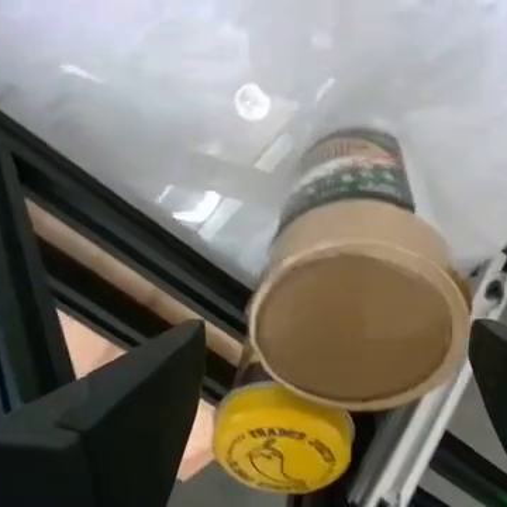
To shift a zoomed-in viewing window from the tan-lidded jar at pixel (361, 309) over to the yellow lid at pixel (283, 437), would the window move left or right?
left
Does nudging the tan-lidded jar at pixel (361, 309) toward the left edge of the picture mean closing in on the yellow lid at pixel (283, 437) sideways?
yes
